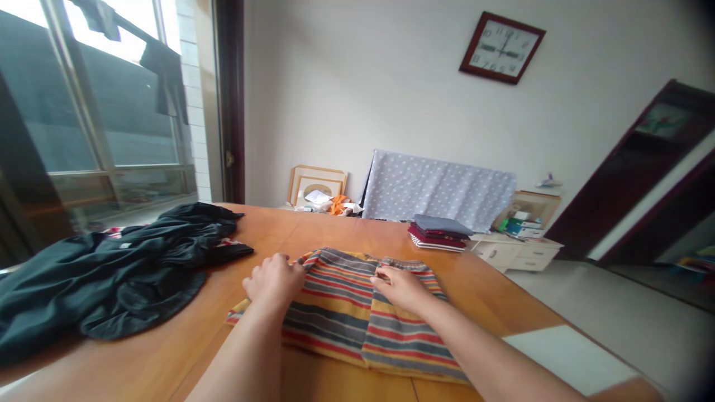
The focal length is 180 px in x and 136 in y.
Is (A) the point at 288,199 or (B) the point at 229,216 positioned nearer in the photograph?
(B) the point at 229,216

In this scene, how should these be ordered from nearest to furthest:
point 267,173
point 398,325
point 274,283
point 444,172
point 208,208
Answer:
point 274,283
point 398,325
point 208,208
point 444,172
point 267,173

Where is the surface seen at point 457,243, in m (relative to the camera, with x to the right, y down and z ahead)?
(0.380, 0.193, 0.692)

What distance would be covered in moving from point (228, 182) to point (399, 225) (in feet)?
4.132

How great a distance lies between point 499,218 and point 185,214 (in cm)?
255.3

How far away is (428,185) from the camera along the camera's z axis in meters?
1.495

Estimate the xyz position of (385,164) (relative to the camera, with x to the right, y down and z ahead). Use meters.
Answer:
(0.199, -0.425, 1.372)

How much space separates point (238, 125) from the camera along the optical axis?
1170 mm

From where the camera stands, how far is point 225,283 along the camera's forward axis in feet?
1.291

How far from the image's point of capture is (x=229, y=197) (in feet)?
4.452

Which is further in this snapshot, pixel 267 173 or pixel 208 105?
pixel 267 173

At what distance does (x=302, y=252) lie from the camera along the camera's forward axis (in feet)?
1.794

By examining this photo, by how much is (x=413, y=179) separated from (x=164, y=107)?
8.249ft

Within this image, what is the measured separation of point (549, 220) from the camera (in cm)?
205.8

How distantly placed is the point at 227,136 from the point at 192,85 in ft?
1.239

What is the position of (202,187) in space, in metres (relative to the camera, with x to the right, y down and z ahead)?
(-1.206, -0.190, 1.374)

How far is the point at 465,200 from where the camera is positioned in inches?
64.40

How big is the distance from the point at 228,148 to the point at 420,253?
1416 millimetres

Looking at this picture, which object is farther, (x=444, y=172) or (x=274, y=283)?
(x=444, y=172)

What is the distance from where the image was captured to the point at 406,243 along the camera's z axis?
0.754 meters

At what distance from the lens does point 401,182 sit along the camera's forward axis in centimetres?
145.7

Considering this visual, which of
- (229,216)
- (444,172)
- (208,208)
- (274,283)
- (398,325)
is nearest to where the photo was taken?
(274,283)

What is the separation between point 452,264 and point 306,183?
4.546ft
